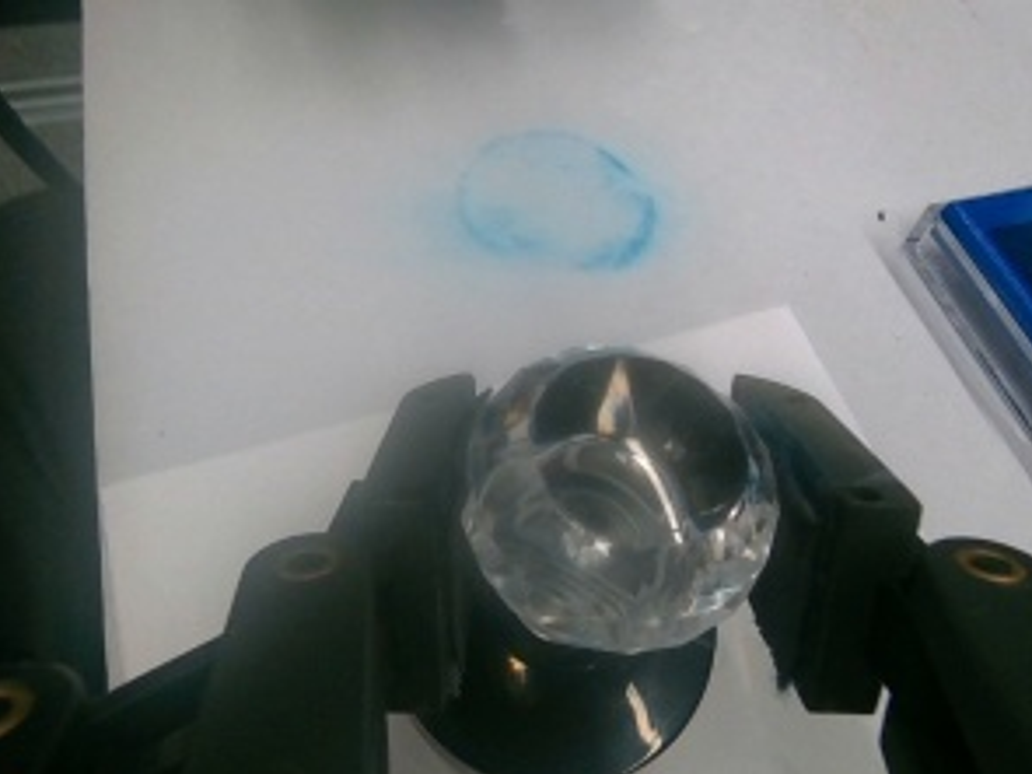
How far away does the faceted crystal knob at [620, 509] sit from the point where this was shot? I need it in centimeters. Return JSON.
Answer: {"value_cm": 8.5}
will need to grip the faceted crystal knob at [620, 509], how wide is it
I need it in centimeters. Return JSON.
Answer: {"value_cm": 3.5}
